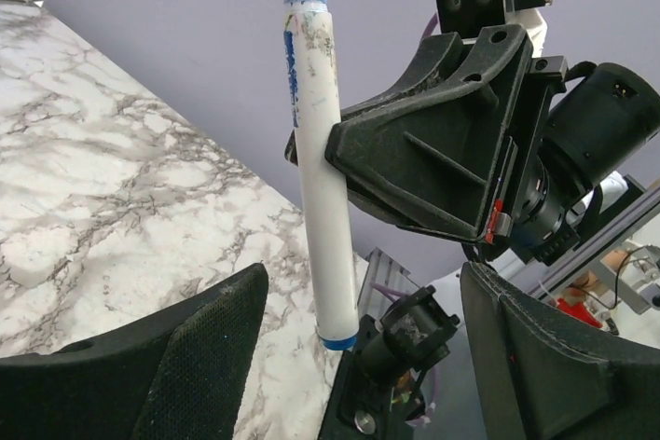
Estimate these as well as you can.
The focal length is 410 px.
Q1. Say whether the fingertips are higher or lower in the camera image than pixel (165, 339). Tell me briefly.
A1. The fingertips are higher in the camera image.

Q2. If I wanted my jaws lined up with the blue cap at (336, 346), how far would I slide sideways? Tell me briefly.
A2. Maybe 0.4in left.

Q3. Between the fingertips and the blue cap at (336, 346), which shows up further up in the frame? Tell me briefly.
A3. The fingertips are further up in the frame.

